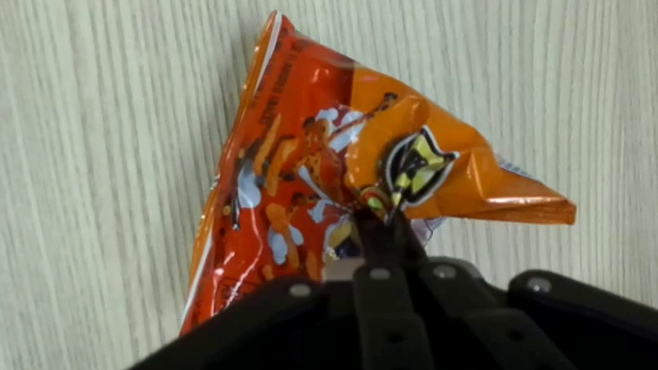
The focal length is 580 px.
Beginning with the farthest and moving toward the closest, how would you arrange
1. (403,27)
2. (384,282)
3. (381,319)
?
1. (403,27)
2. (384,282)
3. (381,319)

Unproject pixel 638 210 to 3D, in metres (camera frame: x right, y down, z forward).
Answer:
(0.152, 0.013, 0.300)

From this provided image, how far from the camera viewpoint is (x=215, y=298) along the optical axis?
173mm

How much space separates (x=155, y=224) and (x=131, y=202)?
13 mm

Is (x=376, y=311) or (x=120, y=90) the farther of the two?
(x=120, y=90)

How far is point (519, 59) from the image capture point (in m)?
0.27

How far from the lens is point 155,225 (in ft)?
0.73

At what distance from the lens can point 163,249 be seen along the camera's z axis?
8.81 inches

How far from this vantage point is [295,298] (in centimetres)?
11.7

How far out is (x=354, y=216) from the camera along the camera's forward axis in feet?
0.55

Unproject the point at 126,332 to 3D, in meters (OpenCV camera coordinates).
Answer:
(-0.080, 0.059, 0.222)

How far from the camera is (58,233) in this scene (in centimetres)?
21.0

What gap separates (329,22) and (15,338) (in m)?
0.17

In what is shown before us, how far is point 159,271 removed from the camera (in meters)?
0.22

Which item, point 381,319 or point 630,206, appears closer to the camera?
point 381,319

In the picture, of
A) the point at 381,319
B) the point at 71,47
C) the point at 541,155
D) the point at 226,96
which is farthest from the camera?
the point at 541,155

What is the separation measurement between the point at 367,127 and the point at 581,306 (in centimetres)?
7.3

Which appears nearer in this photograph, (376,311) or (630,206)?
(376,311)

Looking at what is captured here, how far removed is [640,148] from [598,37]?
0.193ft

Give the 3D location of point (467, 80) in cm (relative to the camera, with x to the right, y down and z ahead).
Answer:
(6.0, -4.6, 26.2)

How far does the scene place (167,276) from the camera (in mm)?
225

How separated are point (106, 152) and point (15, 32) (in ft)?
0.17

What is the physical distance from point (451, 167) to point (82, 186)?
0.447 feet
